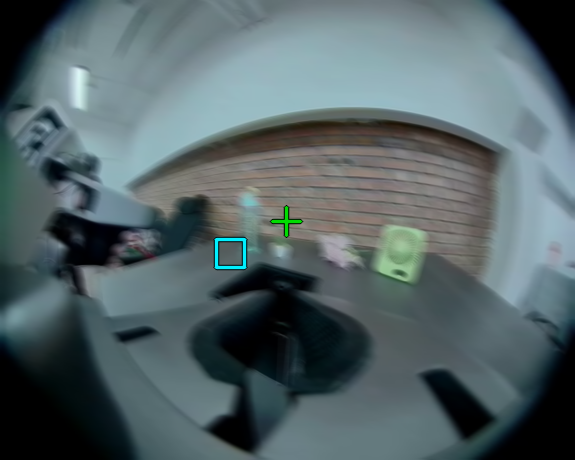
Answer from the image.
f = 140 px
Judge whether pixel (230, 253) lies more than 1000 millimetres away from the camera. no
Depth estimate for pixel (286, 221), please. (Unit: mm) 803 millimetres
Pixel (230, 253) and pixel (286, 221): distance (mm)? 380 millimetres
